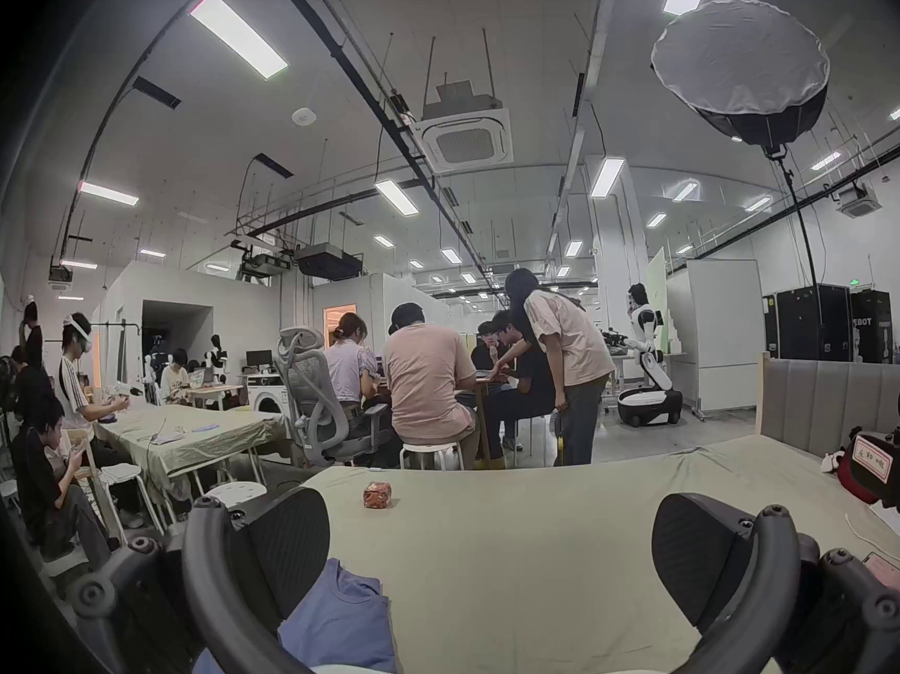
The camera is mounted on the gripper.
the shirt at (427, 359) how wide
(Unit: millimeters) 439 mm
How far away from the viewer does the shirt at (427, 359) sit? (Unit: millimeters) 1510 mm
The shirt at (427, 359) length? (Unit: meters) 0.622 m
